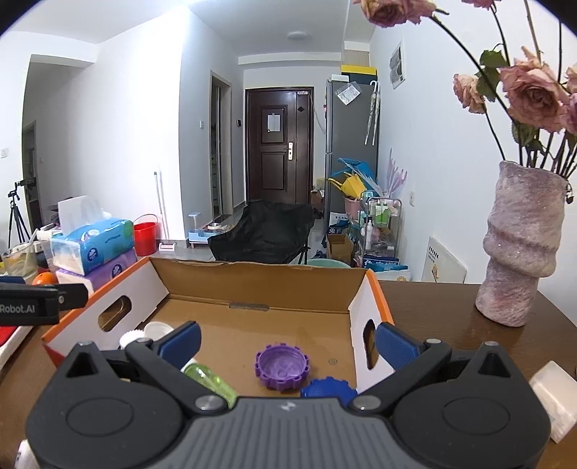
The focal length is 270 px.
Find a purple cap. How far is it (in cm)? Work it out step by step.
Position in the image: (282, 366)
Edge pixels: (254, 367), (310, 367)
Size in the image = 310 - 254 = 56 px
Physical size: about 5.4 cm
Depth = focal length * physical size / size in the image = 270 * 5.4 / 56 = 26.0 cm
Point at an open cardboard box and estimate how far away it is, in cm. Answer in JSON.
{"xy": [260, 285], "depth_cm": 36.9}
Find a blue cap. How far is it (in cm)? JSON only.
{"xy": [326, 390], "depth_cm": 22.1}
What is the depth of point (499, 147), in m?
0.282
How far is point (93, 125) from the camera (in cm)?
227.1
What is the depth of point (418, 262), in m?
1.455
